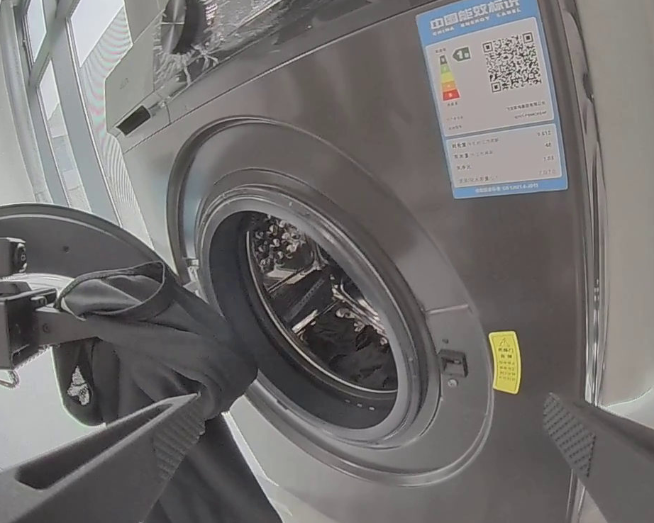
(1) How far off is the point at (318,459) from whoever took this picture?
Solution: 50.5 centimeters
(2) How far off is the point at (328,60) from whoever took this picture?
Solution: 22.0 centimeters
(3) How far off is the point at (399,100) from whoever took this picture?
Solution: 20.3 centimeters
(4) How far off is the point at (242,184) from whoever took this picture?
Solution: 35.8 centimeters
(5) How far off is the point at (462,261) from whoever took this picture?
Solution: 22.5 centimeters
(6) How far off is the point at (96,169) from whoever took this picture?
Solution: 232.8 centimeters
